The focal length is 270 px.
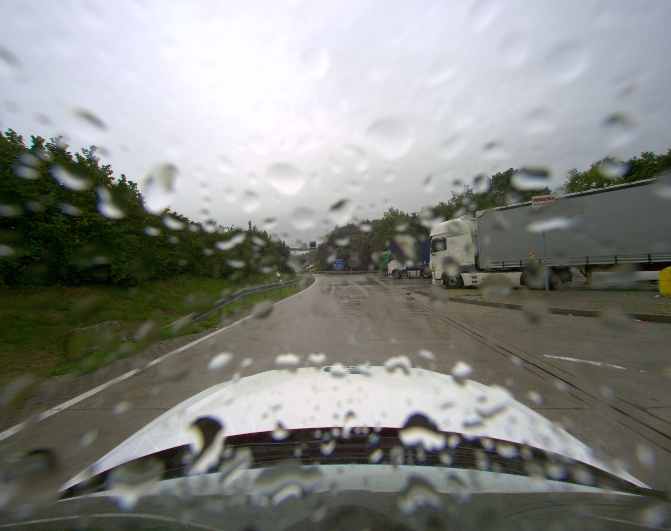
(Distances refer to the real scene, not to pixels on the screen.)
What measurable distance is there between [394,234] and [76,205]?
4062 centimetres

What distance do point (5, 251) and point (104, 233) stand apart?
266 cm

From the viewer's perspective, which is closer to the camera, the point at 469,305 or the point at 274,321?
the point at 274,321

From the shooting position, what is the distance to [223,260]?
653 inches

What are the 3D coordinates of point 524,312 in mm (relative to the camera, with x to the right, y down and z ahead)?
(5432, 1334, 7497)

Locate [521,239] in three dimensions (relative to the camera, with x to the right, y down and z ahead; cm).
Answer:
(854, -119, 1193)

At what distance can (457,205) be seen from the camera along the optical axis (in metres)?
34.2

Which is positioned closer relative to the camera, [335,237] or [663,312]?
[663,312]

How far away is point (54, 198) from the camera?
26.4 ft

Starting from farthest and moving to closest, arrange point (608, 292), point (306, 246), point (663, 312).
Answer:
point (306, 246)
point (608, 292)
point (663, 312)

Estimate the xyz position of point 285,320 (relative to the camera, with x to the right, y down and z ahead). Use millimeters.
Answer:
(-1458, 1596, 7817)

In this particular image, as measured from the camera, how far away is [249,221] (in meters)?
23.8

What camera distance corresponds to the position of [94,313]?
7.95 m

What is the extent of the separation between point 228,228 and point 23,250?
1429 cm

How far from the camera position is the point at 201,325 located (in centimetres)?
790

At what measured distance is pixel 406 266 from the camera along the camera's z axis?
2888cm

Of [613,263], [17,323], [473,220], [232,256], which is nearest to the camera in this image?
[17,323]

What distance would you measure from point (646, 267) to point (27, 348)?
60.8 feet

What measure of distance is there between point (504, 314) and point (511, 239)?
6368mm

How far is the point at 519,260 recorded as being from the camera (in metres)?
12.0

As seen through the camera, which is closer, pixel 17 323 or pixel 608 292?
pixel 17 323

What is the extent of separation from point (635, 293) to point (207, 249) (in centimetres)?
1784

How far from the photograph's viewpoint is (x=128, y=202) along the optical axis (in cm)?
1007
